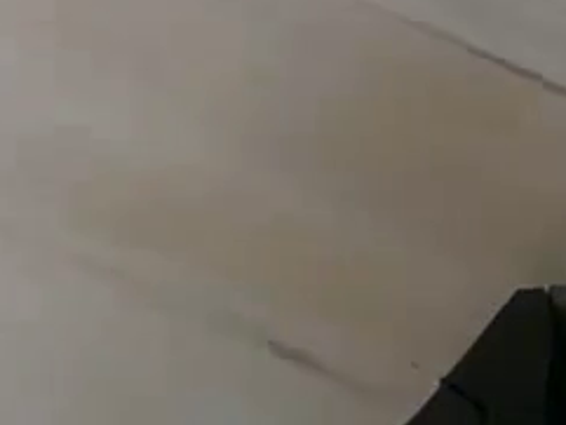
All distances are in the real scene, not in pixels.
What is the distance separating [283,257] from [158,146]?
0.02 m

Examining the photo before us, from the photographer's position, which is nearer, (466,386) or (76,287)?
(466,386)

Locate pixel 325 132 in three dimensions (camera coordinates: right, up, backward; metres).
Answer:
(0.006, 0.011, -0.106)

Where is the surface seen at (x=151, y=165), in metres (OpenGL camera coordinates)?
(-0.017, 0.006, -0.111)

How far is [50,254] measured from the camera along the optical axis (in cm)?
11.5

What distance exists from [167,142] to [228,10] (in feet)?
0.07

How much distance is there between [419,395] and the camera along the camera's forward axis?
0.11 m

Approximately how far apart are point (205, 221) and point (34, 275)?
2.5cm

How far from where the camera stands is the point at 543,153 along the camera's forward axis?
0.330ft

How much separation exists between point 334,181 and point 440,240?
0.02 m

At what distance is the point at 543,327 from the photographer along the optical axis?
0.279 feet

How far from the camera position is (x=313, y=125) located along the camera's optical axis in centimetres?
10.6

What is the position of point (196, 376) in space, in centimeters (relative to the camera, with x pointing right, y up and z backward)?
(-1.1, -2.3, -11.3)

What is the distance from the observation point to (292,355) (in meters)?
0.11

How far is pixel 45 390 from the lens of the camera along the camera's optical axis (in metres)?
0.12

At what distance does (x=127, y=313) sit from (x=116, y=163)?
2.1 centimetres

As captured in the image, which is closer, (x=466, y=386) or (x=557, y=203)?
(x=466, y=386)

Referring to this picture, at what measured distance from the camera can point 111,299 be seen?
0.374 feet

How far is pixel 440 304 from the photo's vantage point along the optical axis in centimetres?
10.5
